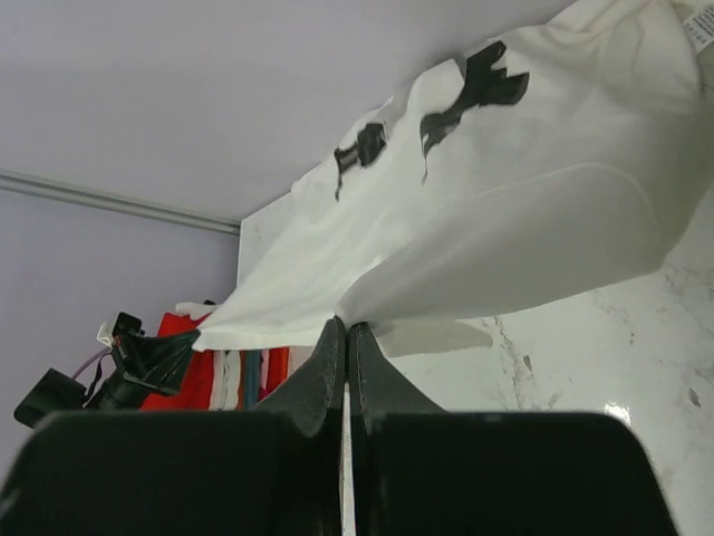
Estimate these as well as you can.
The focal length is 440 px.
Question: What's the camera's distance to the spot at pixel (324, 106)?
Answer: about 0.563 meters

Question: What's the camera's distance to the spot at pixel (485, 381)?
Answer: about 0.441 meters

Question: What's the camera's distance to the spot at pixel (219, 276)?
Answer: about 1.015 meters

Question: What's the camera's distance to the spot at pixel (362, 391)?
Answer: about 0.087 meters

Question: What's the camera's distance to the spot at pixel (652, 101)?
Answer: about 0.307 meters

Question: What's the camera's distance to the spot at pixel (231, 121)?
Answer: about 0.600 meters

